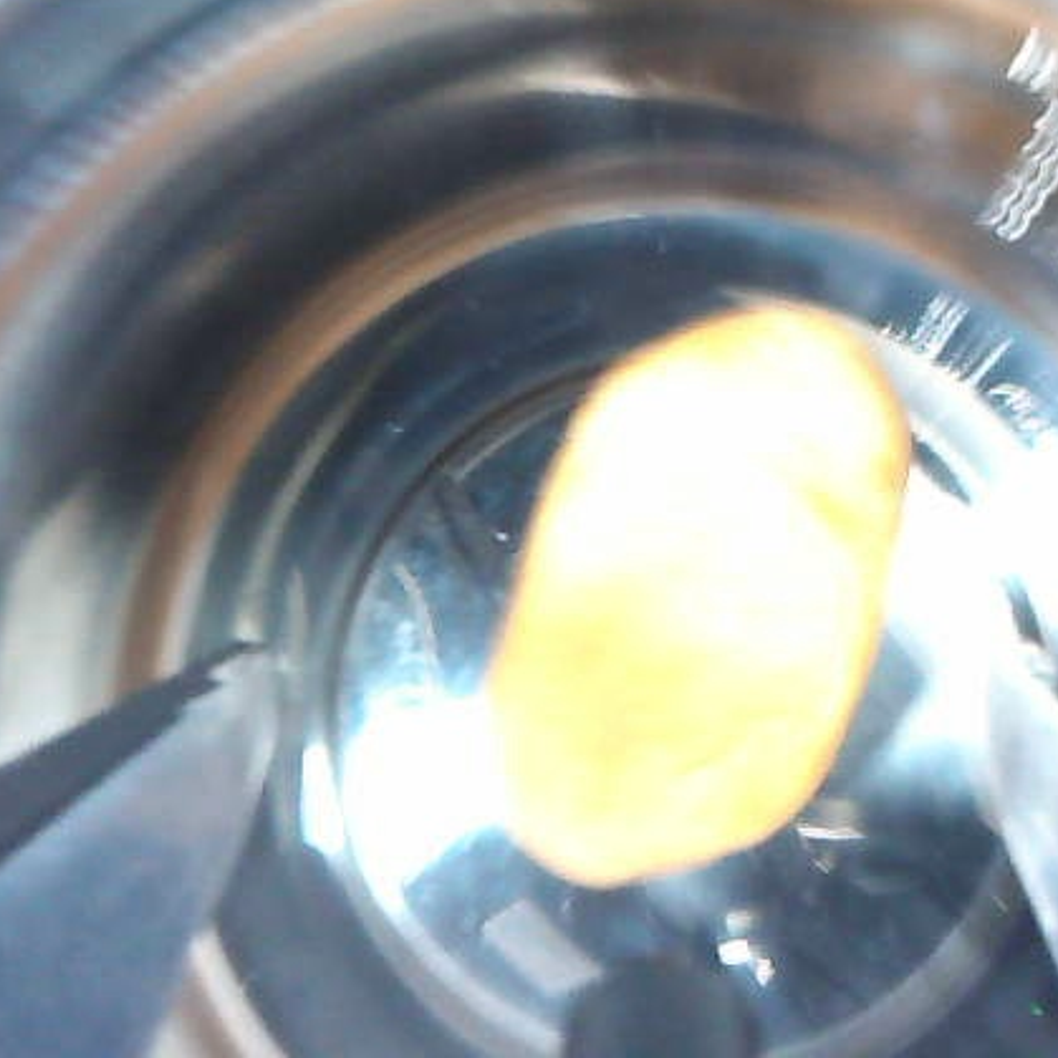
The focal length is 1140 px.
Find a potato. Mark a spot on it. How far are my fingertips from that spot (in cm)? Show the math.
Where the fingertips would meet: pixel (645, 667), depth ≈ 13.4 cm
Potato: pixel (695, 597), depth ≈ 15.0 cm
Ahead = object depth − fingertip depth = 15.0 − 13.4 = 1.6 cm
Right of the fingertips ≈ 0.7 cm
Down from the fingertips ≈ -0.6 cm
Total distance = √(ahead² + right² + down²) = √(1.6² + 0.7² + (-0.6)²) = 1.8 cm
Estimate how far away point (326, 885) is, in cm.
18.7
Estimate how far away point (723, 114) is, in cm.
17.6
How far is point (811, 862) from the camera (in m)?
0.191
